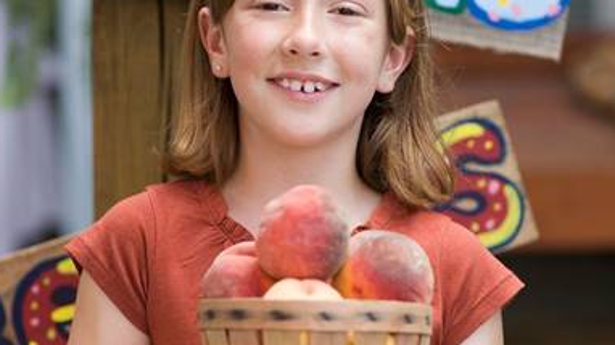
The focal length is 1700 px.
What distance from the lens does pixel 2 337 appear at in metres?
2.76

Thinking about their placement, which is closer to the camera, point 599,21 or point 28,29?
point 28,29

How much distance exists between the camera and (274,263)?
203 cm

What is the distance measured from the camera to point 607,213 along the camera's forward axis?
500 centimetres

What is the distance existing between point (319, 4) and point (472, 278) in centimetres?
44

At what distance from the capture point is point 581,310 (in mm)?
6048

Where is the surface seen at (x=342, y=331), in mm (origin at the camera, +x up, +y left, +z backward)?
(-178, -39, -1915)

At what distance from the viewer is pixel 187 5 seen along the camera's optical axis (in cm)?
280

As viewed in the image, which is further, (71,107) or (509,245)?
(71,107)

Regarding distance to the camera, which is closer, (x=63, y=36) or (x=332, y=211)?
(x=332, y=211)

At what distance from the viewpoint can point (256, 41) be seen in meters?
2.28

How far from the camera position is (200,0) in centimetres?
246

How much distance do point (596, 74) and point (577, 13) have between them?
71cm

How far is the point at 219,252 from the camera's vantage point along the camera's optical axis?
2382 mm

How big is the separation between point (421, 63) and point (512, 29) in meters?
0.33

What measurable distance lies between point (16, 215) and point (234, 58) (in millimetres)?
3343

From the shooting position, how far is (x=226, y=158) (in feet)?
8.09

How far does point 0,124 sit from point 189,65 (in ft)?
9.82

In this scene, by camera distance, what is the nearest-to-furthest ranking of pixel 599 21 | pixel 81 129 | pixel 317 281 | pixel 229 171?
pixel 317 281 → pixel 229 171 → pixel 81 129 → pixel 599 21

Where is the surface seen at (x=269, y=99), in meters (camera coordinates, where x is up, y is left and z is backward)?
(0.10, 0.05, -2.30)

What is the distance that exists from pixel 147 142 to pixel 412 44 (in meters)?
0.59

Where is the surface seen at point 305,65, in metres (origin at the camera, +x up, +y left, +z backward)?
(0.14, 0.00, -2.26)

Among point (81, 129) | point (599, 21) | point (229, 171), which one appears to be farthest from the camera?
point (599, 21)
